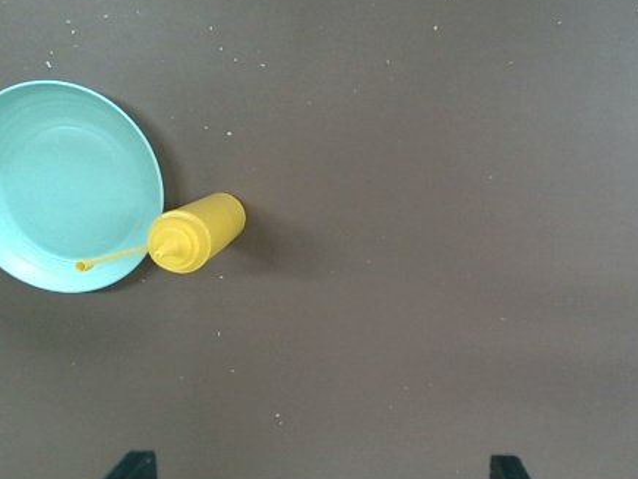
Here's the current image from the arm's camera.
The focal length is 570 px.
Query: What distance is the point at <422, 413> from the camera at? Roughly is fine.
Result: About 59 centimetres from the camera.
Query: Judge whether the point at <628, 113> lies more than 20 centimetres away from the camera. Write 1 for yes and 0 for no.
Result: 1
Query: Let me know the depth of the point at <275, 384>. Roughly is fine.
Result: I'd estimate 60 centimetres.
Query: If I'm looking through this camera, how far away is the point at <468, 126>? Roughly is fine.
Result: I'd estimate 53 centimetres.
